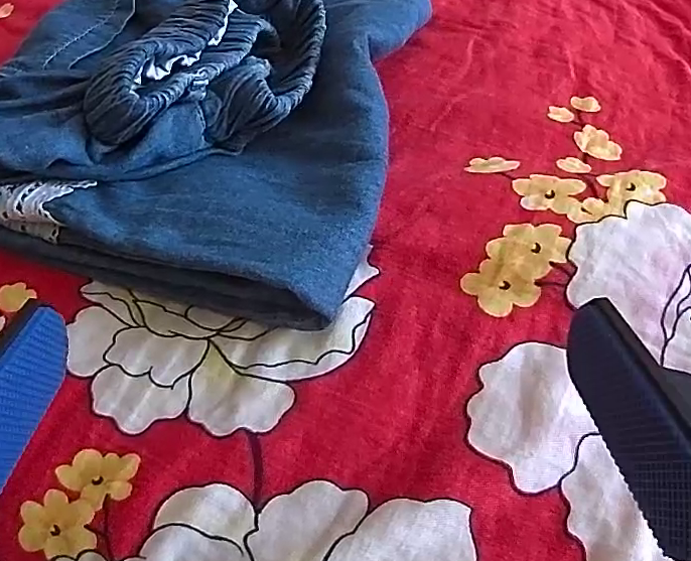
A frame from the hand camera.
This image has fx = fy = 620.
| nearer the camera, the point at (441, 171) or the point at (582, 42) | point at (441, 171) |
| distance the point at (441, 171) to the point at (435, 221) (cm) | 3.2 |
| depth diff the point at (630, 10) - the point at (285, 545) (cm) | 18.4 |
